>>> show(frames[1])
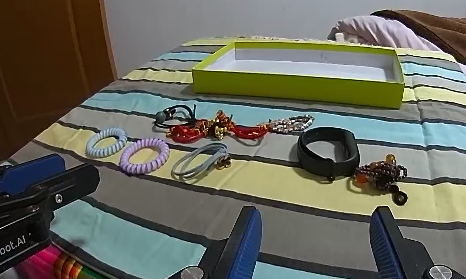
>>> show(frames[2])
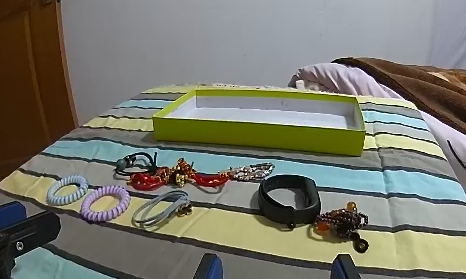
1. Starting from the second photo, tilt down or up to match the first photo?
down
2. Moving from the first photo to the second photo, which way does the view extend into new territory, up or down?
up
